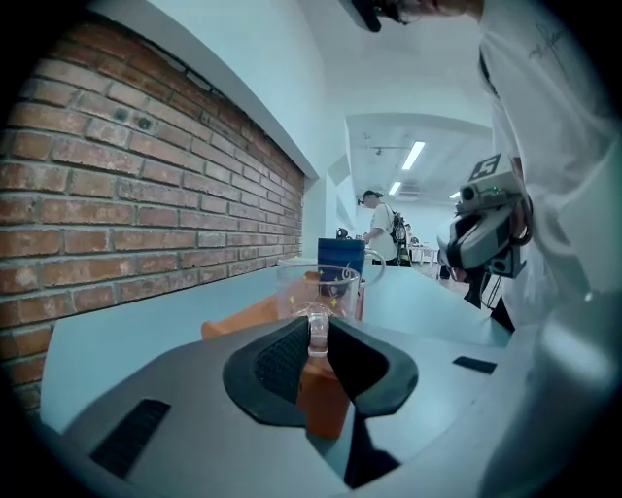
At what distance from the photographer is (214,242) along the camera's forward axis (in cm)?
44.5

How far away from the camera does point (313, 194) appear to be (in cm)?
113.5

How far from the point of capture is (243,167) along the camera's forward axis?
53.6 centimetres

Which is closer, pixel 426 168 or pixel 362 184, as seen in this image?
pixel 426 168

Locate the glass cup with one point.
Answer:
(319,287)

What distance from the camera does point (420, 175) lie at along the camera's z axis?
11.215ft

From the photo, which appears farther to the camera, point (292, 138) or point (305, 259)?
point (305, 259)

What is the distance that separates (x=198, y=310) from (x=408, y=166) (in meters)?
4.489

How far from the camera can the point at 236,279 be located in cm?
50.0

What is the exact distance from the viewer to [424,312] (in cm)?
29.6

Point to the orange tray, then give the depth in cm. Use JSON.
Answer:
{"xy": [232, 320], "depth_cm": 13.4}

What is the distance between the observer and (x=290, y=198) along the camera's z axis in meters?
0.949

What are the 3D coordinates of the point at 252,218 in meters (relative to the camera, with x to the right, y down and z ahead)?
(-0.276, -0.133, 0.622)

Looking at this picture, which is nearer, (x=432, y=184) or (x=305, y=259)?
(x=305, y=259)

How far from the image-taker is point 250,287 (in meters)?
0.441

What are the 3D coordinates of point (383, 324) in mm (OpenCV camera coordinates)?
(141, 156, 264)

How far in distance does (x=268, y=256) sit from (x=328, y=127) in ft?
3.884

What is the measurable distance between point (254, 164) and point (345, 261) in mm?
647

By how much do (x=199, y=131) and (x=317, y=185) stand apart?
901 mm
